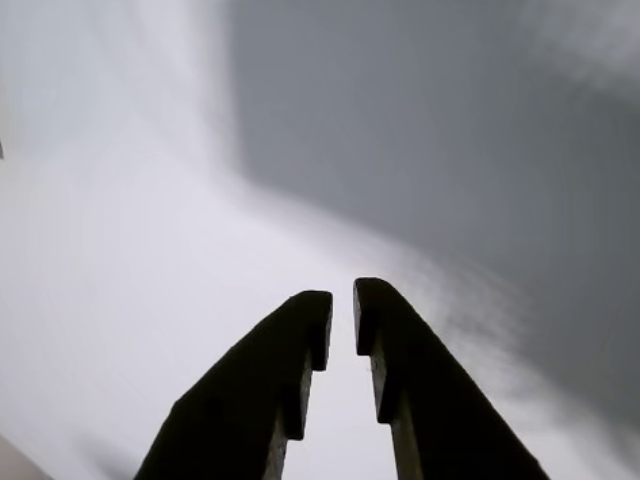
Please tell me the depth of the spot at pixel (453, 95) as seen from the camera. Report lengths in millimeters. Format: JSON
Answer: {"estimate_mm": 134}
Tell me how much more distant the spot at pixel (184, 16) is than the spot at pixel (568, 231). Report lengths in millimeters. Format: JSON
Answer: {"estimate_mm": 28}
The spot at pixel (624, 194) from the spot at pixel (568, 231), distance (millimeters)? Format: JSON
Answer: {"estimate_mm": 15}
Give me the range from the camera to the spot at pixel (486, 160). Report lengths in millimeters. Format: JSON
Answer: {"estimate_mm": 137}
